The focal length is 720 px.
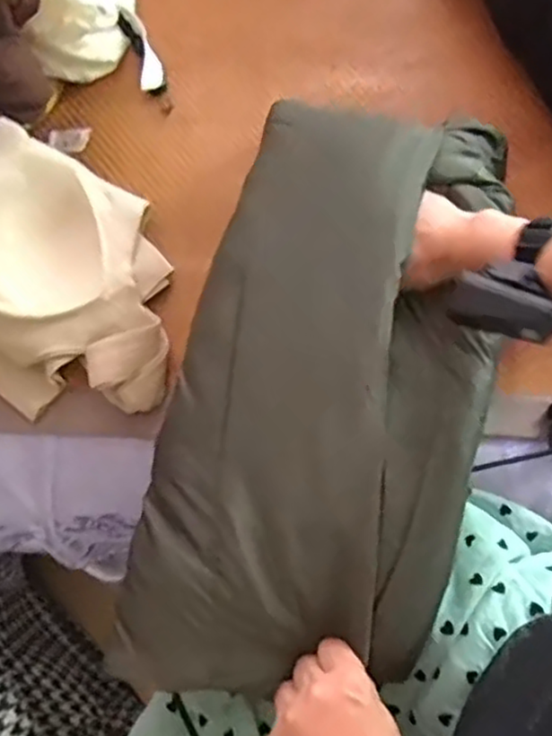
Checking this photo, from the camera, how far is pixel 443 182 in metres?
0.57

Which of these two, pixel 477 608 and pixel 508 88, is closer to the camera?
pixel 477 608

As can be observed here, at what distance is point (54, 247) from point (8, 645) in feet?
1.73

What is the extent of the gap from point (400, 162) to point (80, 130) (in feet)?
1.11

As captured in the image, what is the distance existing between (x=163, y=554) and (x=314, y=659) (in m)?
0.13

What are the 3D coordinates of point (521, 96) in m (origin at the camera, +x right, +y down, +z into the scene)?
(0.239, -0.264, 0.694)

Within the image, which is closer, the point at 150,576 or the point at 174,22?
the point at 150,576

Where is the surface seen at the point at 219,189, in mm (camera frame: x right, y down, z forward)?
(-52, -166, 682)

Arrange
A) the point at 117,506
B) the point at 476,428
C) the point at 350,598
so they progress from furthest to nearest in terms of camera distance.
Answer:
the point at 117,506 → the point at 476,428 → the point at 350,598

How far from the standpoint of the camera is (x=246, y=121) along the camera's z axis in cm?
70.5

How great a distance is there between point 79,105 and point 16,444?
0.34 m

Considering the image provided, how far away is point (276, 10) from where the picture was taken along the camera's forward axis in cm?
74.6

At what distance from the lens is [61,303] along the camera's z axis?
2.044ft

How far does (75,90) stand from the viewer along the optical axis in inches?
29.12

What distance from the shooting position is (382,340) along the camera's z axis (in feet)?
1.67

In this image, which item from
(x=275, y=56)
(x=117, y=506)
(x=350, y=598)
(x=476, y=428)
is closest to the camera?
(x=350, y=598)

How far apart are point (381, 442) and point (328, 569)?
0.302 feet

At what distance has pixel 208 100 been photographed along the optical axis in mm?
720

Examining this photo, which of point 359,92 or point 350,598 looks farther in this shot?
point 359,92

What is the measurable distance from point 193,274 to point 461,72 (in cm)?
33.9

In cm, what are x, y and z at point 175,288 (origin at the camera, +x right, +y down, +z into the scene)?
(-8.9, -7.0, 65.3)

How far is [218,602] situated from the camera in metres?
0.48

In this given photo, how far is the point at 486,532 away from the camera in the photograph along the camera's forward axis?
0.53m
